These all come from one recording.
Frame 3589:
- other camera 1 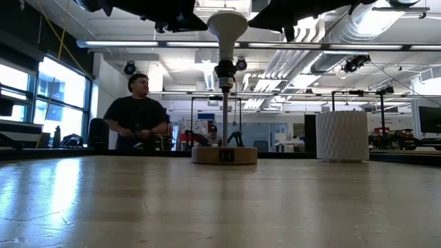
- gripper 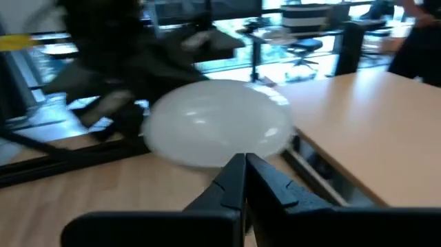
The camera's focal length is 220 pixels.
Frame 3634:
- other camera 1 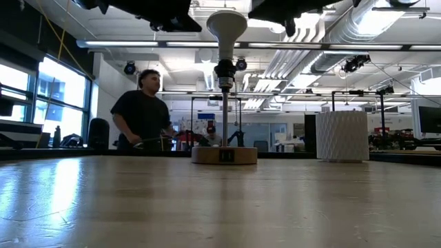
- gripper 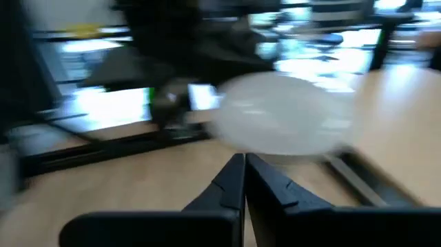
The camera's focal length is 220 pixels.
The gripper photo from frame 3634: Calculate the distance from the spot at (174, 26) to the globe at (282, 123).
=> 155 mm
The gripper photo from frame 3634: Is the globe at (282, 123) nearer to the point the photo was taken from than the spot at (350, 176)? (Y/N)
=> Y
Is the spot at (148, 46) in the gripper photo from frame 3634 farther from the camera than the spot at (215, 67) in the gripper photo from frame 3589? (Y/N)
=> N
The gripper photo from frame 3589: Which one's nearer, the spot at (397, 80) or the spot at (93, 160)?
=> The spot at (93, 160)
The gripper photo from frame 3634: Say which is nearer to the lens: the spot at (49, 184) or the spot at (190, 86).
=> The spot at (190, 86)
